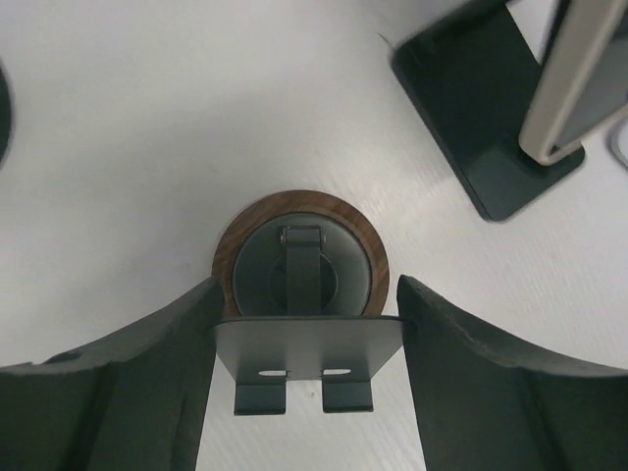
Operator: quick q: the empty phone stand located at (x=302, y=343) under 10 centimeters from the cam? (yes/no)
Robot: No.
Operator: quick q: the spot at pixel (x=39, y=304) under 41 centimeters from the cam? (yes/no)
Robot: Yes.
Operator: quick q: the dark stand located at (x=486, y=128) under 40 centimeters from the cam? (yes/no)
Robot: Yes.
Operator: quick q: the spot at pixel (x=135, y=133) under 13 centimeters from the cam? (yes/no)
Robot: No.
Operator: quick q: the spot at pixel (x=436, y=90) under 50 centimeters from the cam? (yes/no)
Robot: Yes.
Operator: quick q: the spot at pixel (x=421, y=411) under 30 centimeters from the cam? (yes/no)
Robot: Yes.
